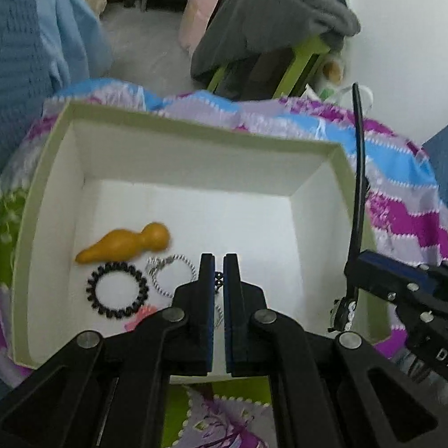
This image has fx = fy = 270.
Question: I'm about to grab the orange gourd-shaped charm at (127,243). How wide is it?
A. 89 millimetres B. 159 millimetres C. 50 millimetres D. 28 millimetres
Answer: D

Question: How do the curved black headband at (359,182) and the orange gourd-shaped charm at (127,243) compare, which is closer to the camera?
A. the orange gourd-shaped charm B. the curved black headband
Answer: B

Question: Tell me how far it is between the orange gourd-shaped charm at (127,243) and the curved black headband at (359,182).
A. 334 millimetres B. 186 millimetres C. 103 millimetres D. 600 millimetres
Answer: B

Question: So how far away from us is the shallow white box at (51,174) in this picture?
A. 104 millimetres B. 162 millimetres
Answer: B

